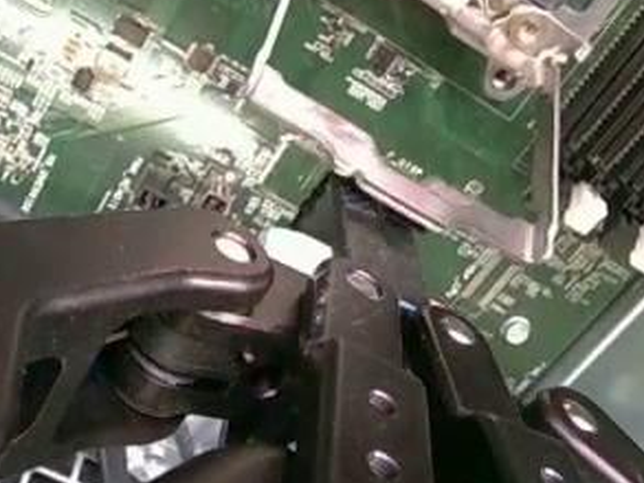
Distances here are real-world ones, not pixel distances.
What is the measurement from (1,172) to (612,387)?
0.159 m

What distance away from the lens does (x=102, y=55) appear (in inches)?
7.68

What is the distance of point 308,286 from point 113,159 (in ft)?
0.318

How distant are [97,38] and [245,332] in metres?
0.107

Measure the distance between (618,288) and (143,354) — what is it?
153mm

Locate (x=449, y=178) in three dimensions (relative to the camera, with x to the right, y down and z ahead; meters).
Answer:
(0.031, -0.015, 0.213)

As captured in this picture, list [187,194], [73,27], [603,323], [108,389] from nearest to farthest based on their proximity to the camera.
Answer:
[108,389]
[73,27]
[187,194]
[603,323]

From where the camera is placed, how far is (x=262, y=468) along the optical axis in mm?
83

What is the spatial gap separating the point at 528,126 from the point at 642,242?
0.038 meters

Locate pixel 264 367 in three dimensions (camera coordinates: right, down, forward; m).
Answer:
(-0.008, 0.017, 0.116)

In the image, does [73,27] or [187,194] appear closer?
[73,27]

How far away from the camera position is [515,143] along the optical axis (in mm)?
209

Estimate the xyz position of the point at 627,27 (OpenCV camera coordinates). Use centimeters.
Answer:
(6.7, -4.7, 19.6)

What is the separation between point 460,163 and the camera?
21.1 centimetres

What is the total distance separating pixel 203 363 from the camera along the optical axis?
4.37 inches

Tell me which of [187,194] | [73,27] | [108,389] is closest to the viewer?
[108,389]

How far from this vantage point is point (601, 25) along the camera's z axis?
19.4 cm

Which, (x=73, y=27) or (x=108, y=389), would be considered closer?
(x=108, y=389)

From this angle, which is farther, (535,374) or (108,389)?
(535,374)

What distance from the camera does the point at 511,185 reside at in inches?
8.43

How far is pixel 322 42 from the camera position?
196 millimetres

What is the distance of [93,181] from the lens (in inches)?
8.25

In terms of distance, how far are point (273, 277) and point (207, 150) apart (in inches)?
3.74
